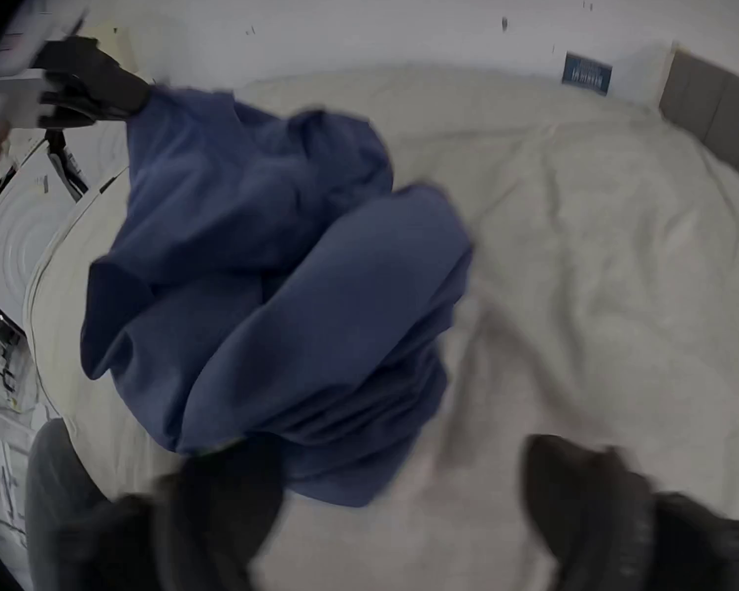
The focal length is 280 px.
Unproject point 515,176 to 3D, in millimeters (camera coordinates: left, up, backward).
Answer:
(-130, 112, -218)

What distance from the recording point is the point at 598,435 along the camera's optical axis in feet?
0.324

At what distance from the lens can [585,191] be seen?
0.198 metres

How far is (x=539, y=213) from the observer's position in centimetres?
19.0

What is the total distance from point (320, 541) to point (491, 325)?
0.492 ft

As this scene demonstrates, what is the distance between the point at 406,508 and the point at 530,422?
75 millimetres

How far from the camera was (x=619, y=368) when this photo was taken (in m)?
0.114

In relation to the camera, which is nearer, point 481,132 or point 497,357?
point 497,357

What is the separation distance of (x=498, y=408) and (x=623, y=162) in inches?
13.82

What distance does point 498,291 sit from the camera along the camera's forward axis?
15.7 cm

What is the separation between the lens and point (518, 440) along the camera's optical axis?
111 mm

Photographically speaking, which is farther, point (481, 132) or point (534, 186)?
point (481, 132)

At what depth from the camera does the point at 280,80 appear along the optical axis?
64.5 cm

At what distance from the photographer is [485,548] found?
0.088 m

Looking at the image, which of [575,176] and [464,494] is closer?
[464,494]

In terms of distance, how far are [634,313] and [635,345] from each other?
0.027 meters

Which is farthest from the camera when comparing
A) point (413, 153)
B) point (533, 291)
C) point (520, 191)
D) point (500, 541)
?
point (413, 153)

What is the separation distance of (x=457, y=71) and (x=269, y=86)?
482 millimetres

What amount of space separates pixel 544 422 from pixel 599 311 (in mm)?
85

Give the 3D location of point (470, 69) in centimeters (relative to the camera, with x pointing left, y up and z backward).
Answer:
(-23.8, 60.1, -54.5)

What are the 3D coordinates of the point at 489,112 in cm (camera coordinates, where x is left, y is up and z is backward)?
(-15.5, 25.7, -30.8)

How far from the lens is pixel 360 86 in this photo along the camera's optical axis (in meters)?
0.438

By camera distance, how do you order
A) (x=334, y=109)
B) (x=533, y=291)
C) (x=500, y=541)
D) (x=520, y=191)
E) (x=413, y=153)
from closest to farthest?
(x=500, y=541), (x=533, y=291), (x=520, y=191), (x=413, y=153), (x=334, y=109)
